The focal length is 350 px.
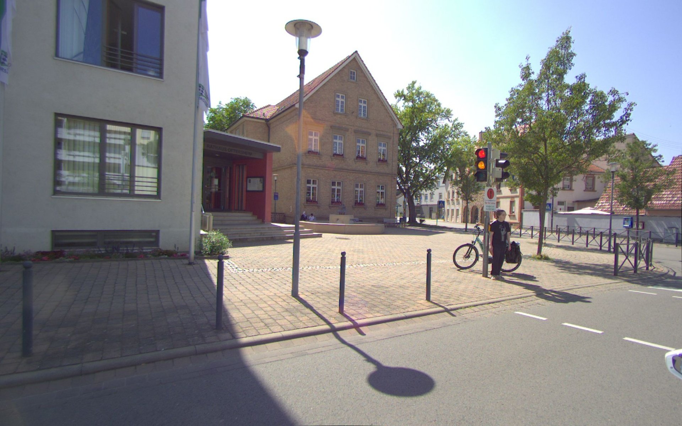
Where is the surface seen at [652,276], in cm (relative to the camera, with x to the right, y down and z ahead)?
(898, 169, 1016)

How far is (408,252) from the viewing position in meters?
12.5

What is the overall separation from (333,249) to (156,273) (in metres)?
6.19

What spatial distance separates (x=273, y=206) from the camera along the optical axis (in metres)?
33.5

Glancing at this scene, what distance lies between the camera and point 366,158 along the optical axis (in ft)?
110

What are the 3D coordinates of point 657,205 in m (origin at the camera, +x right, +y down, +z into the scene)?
(27.85, -0.89, 31.05)

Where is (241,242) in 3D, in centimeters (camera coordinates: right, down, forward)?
(-373, 94, 1280)

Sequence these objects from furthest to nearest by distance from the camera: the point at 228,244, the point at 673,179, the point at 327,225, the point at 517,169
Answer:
1. the point at 673,179
2. the point at 327,225
3. the point at 517,169
4. the point at 228,244

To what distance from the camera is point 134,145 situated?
9.87 m

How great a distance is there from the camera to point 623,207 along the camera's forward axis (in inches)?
1360

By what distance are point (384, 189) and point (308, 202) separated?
8.42 meters

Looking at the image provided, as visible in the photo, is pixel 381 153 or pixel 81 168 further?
pixel 381 153

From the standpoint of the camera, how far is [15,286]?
18.4 feet

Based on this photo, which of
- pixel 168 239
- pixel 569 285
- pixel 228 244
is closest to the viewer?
pixel 569 285

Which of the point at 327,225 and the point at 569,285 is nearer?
the point at 569,285

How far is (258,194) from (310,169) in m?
13.1

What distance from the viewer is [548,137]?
39.1ft

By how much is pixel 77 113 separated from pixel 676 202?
41.2 m

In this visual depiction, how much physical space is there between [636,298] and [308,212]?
2552 cm

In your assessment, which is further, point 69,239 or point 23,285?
point 69,239

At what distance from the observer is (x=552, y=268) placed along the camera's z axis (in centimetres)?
1011

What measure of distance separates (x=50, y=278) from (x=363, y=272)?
6058 mm

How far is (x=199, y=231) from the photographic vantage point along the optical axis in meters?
10.6
